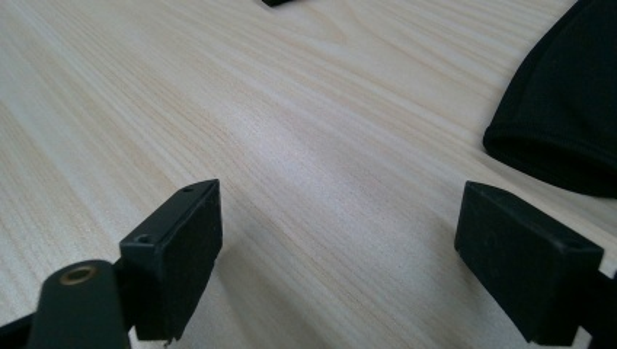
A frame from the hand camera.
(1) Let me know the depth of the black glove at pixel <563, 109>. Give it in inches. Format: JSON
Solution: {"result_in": 4.3}
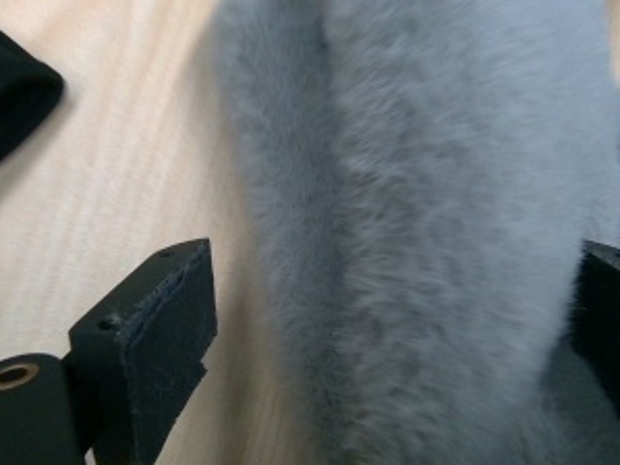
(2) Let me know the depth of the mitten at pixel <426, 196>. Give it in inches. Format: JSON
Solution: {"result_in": 3.0}
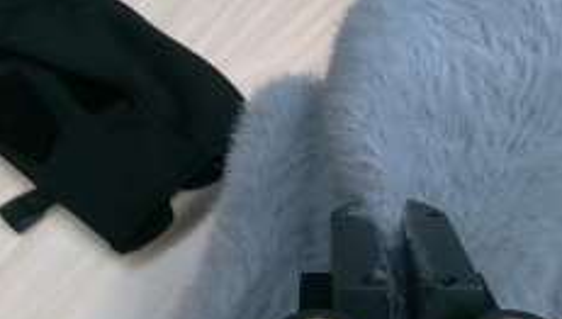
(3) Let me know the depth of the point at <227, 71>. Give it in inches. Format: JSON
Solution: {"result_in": 10.5}
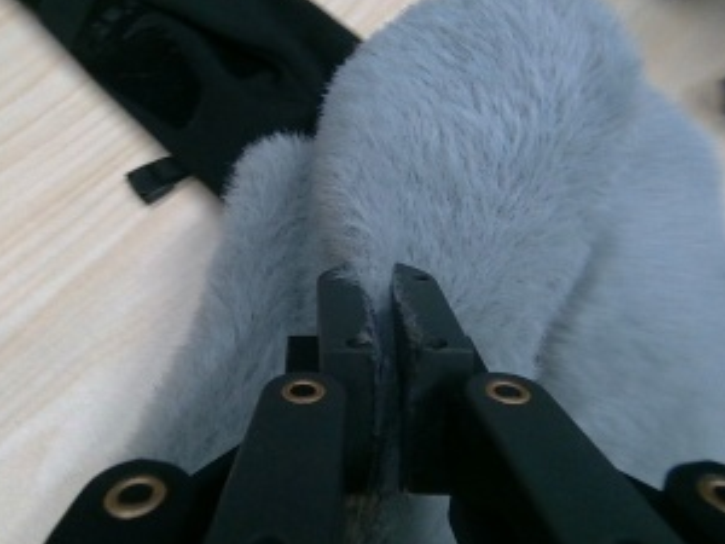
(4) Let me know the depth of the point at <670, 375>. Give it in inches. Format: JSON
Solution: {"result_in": 5.9}
